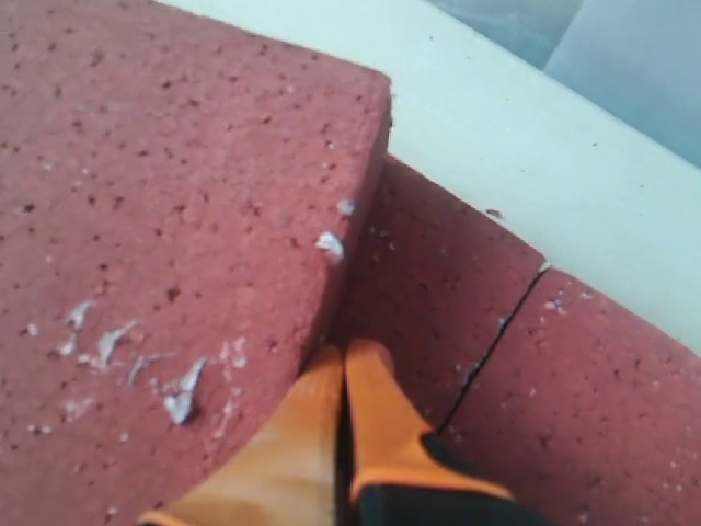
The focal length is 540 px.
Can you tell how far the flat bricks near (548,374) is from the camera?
14.9 centimetres.
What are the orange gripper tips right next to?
Reddish speckled blocks
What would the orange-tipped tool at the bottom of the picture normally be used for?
Gripping and picking things up
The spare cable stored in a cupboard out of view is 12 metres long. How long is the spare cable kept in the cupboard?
The spare cable is 12 metres long.
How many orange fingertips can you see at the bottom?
Two
